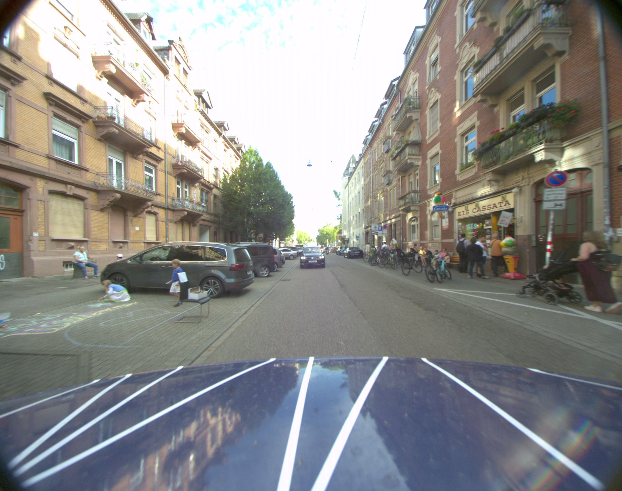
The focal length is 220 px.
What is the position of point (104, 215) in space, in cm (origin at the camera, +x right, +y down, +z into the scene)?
(-1191, -187, 1251)

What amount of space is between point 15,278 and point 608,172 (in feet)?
67.5

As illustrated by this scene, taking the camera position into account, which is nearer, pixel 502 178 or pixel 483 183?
pixel 502 178

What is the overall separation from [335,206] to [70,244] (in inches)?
2632

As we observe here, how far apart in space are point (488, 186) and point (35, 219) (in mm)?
19954

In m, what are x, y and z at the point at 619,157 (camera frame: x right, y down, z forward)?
(8.00, -2.36, 5.70)

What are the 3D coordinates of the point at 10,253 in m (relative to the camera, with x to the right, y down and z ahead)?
(-12.25, 0.22, 8.87)

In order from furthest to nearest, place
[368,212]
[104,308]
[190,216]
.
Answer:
[368,212] → [190,216] → [104,308]

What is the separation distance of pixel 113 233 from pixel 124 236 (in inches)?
28.4

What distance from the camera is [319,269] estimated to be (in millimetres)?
15946

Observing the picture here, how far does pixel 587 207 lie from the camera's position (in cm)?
656

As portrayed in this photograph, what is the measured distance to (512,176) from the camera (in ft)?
28.6

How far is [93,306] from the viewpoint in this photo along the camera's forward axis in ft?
19.4

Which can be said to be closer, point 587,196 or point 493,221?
point 587,196

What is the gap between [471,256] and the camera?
29.0 ft

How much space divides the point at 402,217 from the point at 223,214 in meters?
19.2

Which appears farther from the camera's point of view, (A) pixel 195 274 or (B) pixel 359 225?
(B) pixel 359 225

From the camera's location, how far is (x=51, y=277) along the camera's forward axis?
9.85 metres

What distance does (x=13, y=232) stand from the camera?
8945mm

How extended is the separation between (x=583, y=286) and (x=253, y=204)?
25284 mm

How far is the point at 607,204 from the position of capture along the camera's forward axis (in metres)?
5.86

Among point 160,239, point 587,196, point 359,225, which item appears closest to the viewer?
point 587,196

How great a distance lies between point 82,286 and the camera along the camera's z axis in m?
8.79
